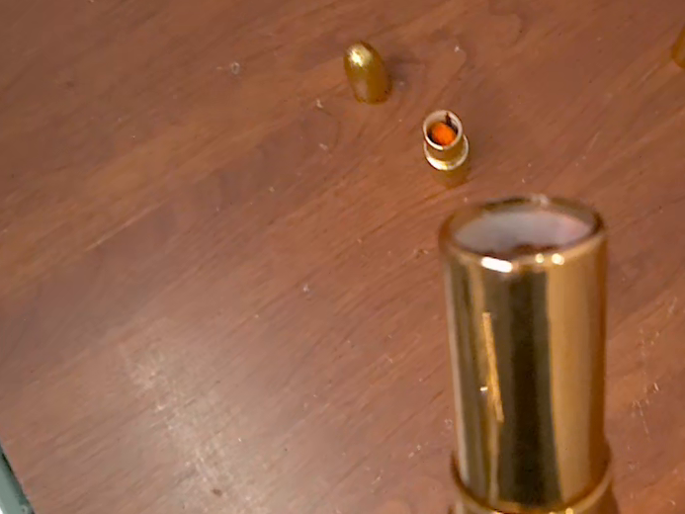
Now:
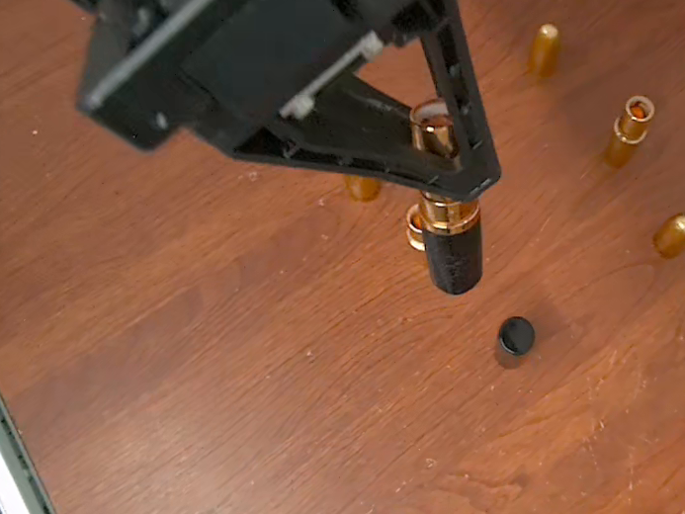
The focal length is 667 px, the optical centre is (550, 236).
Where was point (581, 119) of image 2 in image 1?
[644, 5]
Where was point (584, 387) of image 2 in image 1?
[637, 341]
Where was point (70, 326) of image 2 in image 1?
[19, 246]
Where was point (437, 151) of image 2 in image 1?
moved
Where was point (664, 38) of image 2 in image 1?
out of view
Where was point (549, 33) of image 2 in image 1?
out of view
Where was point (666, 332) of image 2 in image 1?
out of view
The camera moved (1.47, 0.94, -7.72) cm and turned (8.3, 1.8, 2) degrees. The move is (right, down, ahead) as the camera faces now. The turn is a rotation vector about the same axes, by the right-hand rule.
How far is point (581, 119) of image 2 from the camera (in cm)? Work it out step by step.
In image 1: (644, 5)
Lens distortion: small, but non-square pixels can throw off triangulation
Depth by eye ≈ 44.9 cm
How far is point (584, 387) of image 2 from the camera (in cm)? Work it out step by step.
In image 1: (637, 341)
Lens distortion: small, but non-square pixels can throw off triangulation
Depth by eye ≈ 39.5 cm
